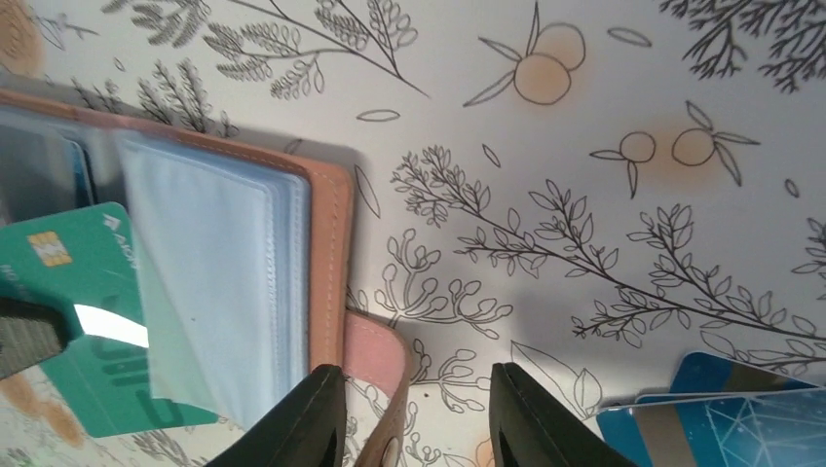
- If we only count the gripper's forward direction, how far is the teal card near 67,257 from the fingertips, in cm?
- About 4 cm.
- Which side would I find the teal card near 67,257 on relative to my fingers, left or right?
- Left.
